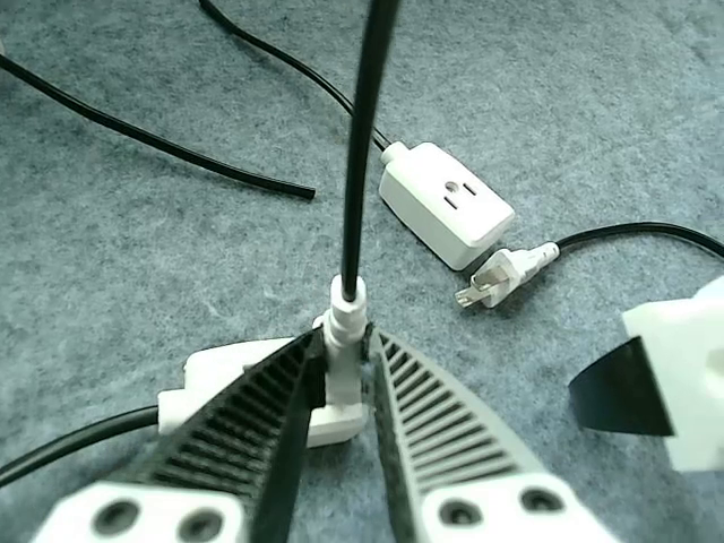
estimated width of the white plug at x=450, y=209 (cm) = 3.3
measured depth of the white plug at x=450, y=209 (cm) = 19.3
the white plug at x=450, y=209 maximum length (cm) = 5.7
